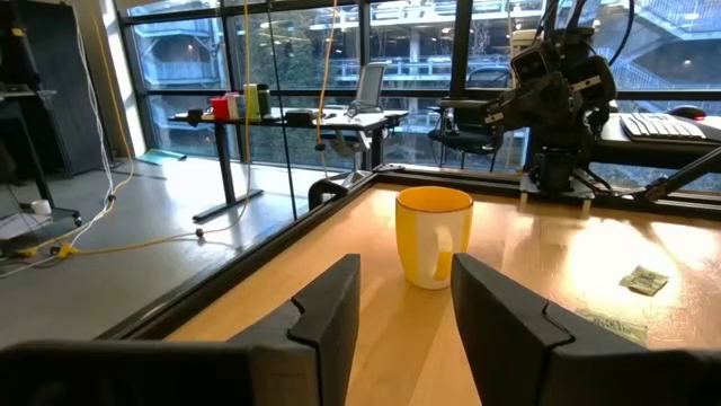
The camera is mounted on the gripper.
Q: Longest side of the mug @ [434, 235] — how long?
A: 0.124 m
Q: Test: the mug @ [434, 235] width greater than 0.04 m? Yes or no?
A: Yes
